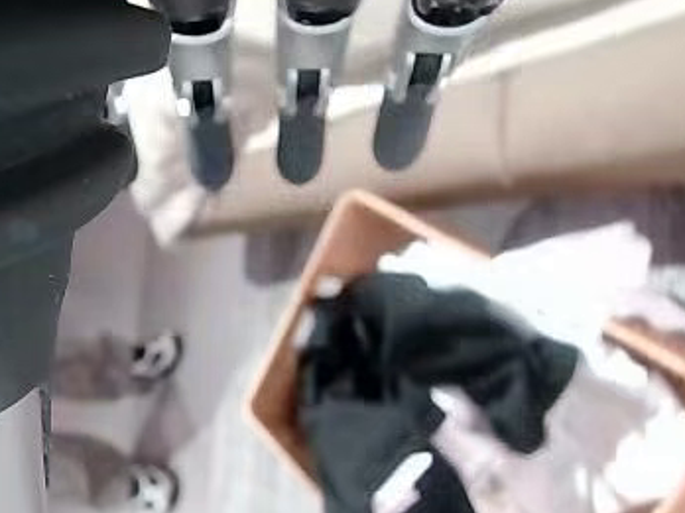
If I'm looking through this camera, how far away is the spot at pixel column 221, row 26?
13 centimeters

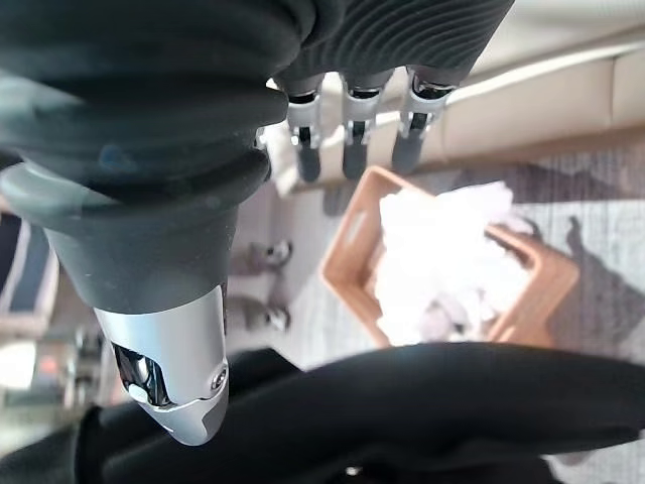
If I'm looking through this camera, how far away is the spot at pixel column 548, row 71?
39 centimeters

